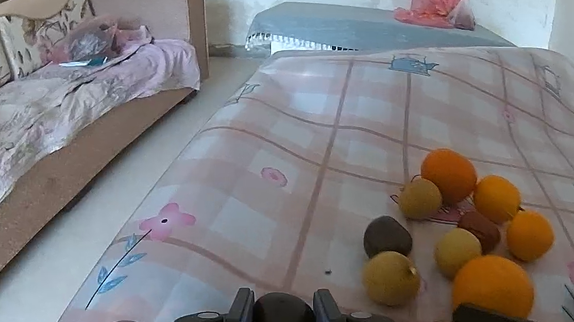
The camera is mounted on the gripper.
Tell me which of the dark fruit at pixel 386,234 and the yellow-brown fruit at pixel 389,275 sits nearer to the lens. The yellow-brown fruit
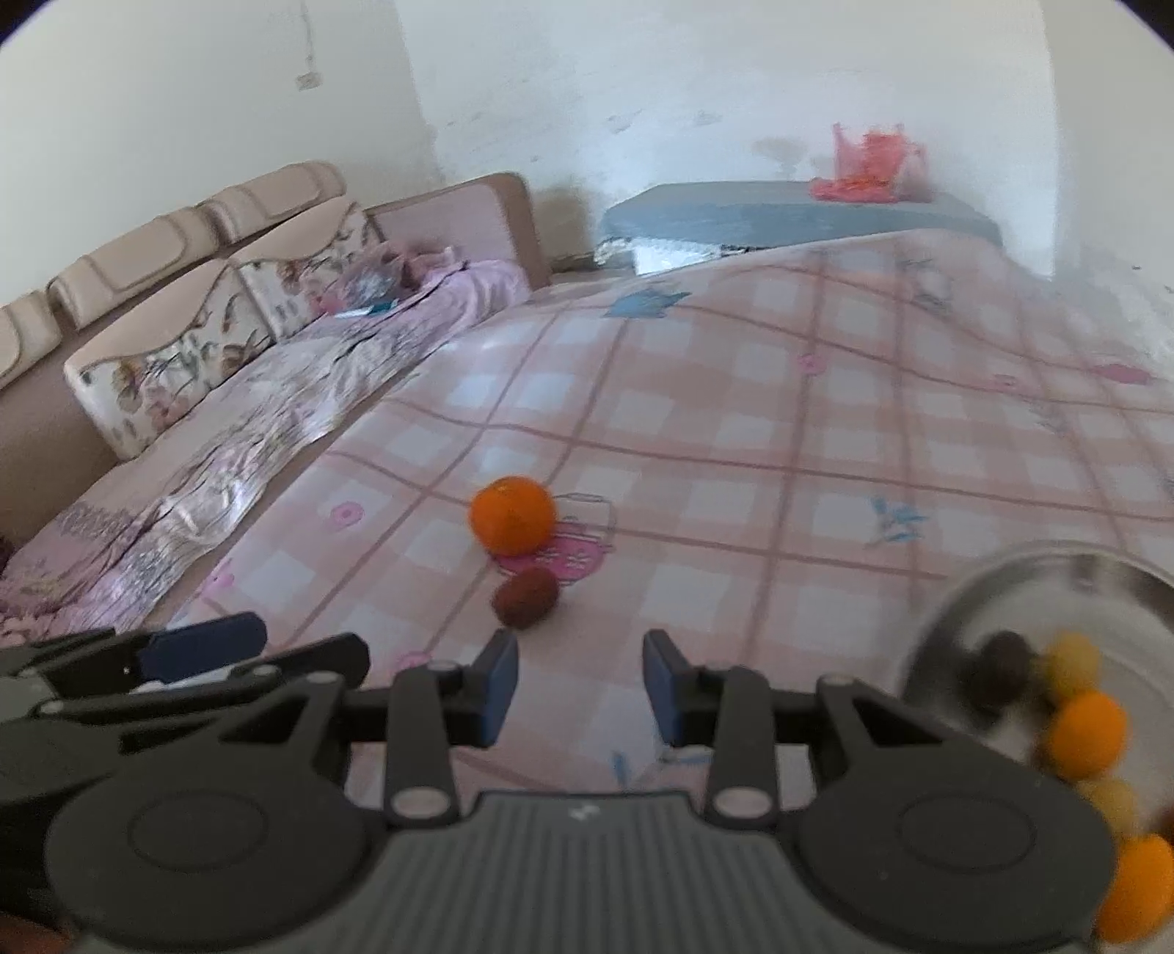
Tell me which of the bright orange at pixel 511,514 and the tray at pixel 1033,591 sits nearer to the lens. The tray
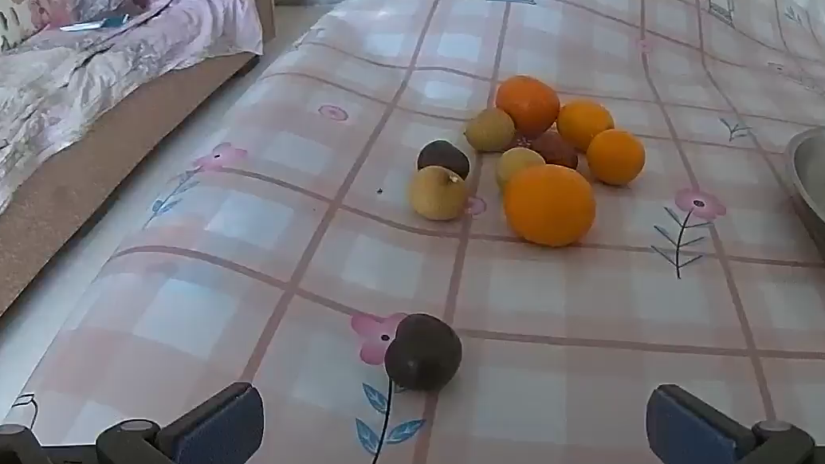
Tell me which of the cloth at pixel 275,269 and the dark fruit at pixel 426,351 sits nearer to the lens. The dark fruit
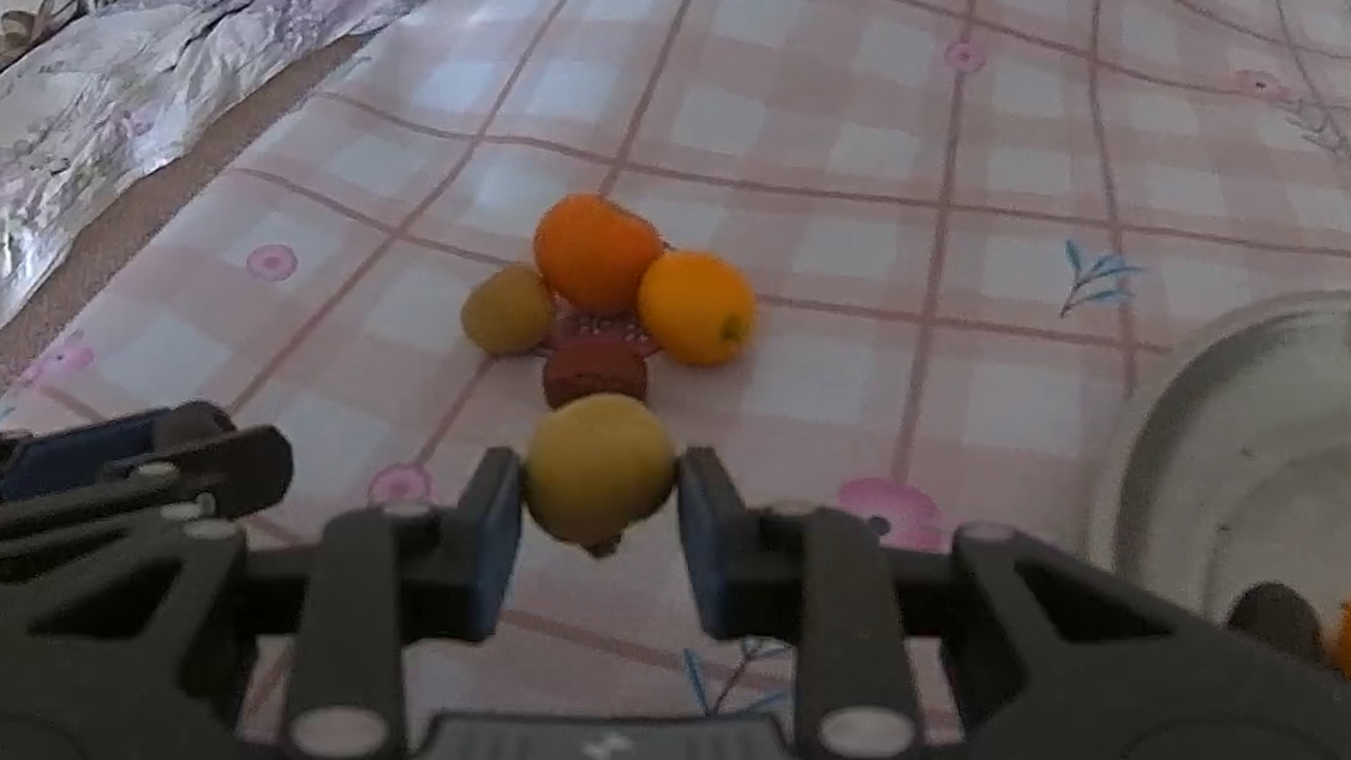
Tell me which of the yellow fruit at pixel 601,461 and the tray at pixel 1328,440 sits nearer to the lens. The yellow fruit
